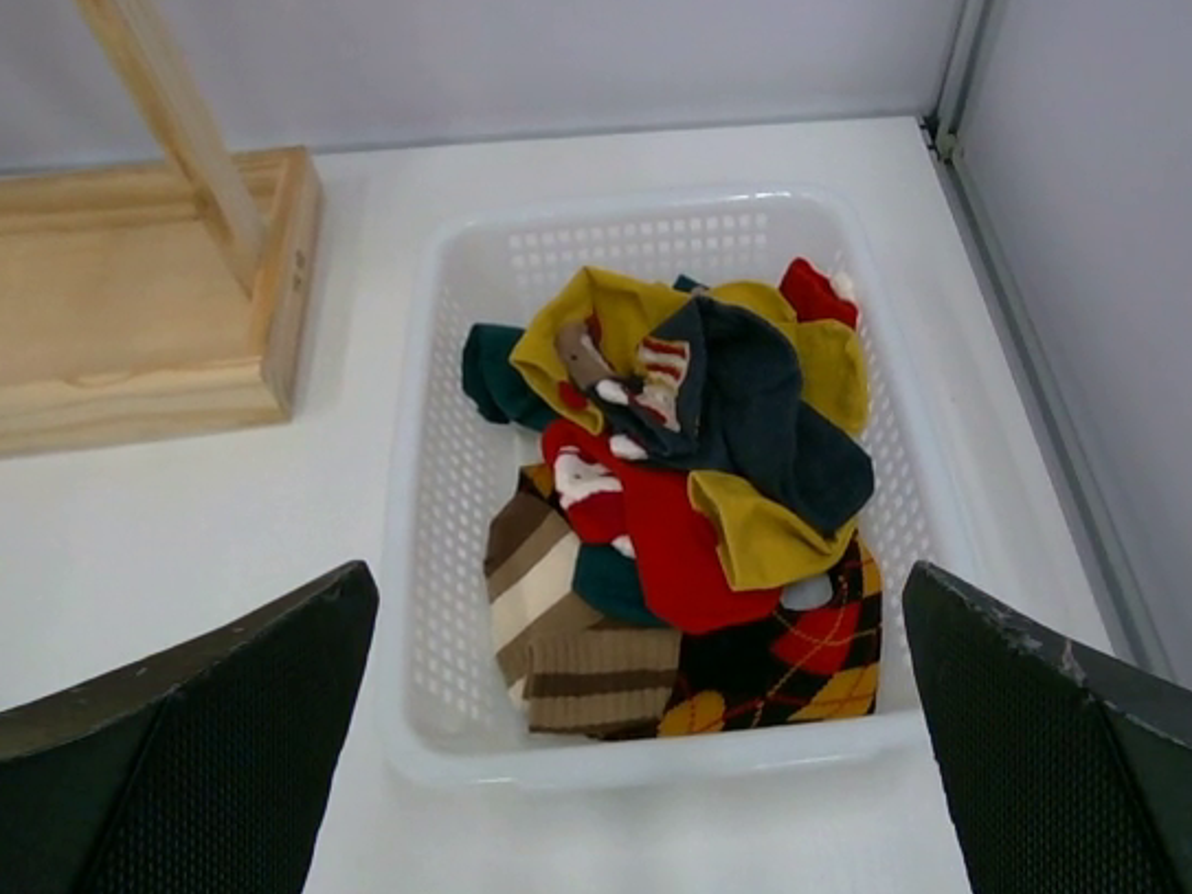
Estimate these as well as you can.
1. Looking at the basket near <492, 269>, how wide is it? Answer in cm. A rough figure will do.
Looks like 27cm.
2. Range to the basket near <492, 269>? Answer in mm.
Somewhere near 545mm.
